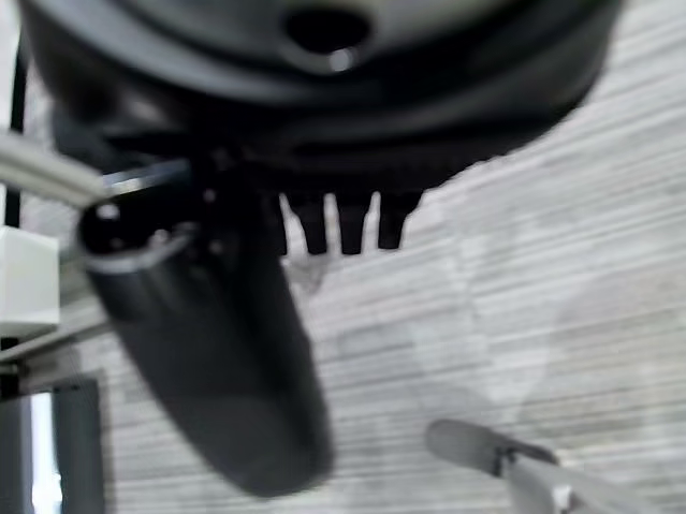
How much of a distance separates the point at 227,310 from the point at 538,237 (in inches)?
23.64

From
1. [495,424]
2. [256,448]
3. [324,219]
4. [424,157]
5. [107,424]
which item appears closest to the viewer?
[424,157]

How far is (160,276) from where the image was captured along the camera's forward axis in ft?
0.21

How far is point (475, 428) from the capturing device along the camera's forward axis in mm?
545

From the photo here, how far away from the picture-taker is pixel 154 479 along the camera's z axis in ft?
2.38

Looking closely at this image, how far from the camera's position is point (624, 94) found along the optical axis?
54.4 centimetres

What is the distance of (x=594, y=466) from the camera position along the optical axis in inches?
19.02

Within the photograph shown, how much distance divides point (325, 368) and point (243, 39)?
2.230 ft

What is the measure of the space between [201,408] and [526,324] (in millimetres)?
578

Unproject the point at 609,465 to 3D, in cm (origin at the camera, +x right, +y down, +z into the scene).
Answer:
(40.3, 31.5, 47.7)

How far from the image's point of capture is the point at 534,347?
1.752 feet

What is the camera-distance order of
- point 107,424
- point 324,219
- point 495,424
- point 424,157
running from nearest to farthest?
point 424,157 < point 324,219 < point 495,424 < point 107,424

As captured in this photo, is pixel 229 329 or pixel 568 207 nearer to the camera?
pixel 229 329

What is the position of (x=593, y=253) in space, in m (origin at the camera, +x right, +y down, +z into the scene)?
(0.401, -0.005, 0.522)

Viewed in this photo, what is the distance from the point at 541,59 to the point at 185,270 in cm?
7.7

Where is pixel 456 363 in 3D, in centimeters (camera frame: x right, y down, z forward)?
(20.3, 19.0, 57.3)

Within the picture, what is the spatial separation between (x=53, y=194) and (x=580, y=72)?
0.11 metres

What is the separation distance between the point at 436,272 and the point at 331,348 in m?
0.27

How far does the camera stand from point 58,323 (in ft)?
2.81

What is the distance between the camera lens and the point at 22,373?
2.947ft

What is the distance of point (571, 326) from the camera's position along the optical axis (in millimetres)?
519

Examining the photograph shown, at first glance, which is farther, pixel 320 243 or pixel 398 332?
pixel 398 332

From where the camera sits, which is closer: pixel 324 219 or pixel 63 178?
pixel 63 178
